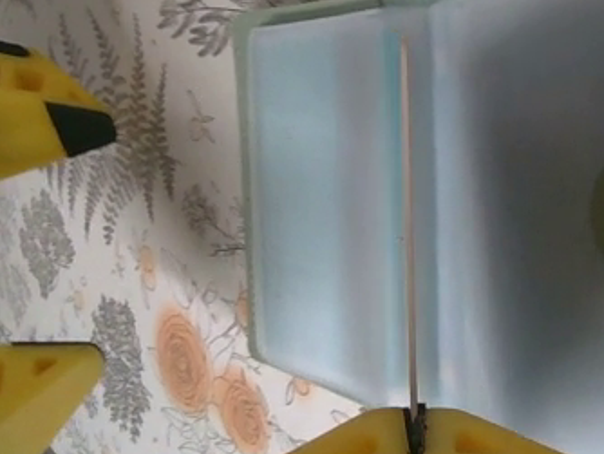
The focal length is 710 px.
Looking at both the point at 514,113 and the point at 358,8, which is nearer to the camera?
the point at 514,113

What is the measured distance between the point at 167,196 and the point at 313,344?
0.103 metres

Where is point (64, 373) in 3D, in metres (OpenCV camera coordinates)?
(-0.061, 0.038, 0.199)

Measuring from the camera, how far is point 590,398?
0.133 m

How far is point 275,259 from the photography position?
0.201 m

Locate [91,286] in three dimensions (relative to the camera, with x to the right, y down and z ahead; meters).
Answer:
(-0.094, 0.026, 0.340)

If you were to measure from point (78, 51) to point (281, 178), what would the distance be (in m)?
0.166

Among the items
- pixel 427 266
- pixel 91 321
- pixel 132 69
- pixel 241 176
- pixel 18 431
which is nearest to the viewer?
pixel 427 266

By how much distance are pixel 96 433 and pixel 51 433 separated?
16.1 cm

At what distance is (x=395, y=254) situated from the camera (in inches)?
6.48

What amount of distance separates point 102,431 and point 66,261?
3.22 inches

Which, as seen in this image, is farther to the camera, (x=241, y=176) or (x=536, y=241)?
(x=241, y=176)

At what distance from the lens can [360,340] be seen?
17.8 cm

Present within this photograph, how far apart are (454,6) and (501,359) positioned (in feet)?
0.248

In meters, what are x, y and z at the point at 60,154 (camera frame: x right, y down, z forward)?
(-0.086, -0.027, 0.268)

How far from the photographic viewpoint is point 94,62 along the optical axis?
305 mm

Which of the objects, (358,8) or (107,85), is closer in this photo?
(358,8)

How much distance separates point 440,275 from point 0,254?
0.352 meters

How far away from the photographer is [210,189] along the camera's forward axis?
24.5cm

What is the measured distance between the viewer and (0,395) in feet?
0.626

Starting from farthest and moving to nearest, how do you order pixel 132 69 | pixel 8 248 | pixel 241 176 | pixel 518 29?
pixel 8 248 > pixel 132 69 > pixel 241 176 > pixel 518 29

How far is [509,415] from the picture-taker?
150 mm

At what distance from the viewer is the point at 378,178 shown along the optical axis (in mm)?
164
